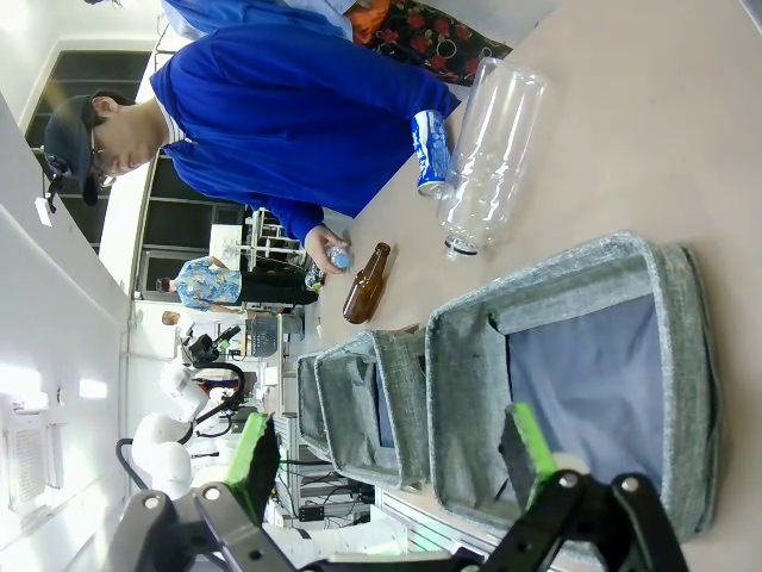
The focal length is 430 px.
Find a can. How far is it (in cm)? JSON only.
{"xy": [431, 151], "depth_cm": 57.9}
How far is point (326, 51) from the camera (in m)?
0.61
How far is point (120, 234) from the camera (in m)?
4.76
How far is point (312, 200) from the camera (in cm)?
93.9
